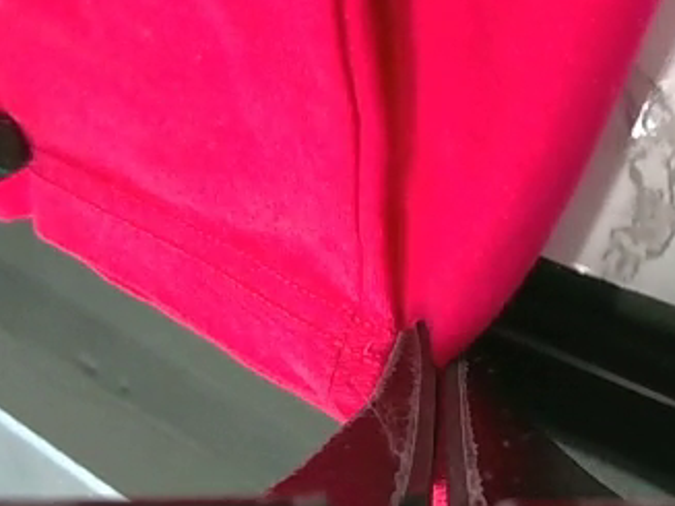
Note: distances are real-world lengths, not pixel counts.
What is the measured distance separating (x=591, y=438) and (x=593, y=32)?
74 mm

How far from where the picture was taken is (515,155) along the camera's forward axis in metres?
0.109

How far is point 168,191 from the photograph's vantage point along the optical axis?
17.1 centimetres

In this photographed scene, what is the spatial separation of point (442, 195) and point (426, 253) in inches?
0.46

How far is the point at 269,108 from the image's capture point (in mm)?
138

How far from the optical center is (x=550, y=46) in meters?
0.099

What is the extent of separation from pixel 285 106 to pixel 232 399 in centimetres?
9.5

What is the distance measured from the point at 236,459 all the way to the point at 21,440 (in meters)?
0.139

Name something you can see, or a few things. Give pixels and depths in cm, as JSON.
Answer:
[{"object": "shirt", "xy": [211, 9], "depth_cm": 13.5}]

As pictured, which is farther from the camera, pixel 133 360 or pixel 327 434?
pixel 133 360

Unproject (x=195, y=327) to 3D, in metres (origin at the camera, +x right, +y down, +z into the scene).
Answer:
(-0.030, 0.016, 0.182)

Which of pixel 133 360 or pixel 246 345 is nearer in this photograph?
pixel 246 345

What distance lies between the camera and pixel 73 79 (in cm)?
17.3

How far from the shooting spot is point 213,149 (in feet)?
0.505

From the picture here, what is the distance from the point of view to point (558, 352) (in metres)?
0.133

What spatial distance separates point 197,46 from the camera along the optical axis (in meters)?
0.143

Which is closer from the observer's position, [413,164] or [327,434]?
[413,164]

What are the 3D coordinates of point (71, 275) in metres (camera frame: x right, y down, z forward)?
(-0.071, 0.006, 0.232)
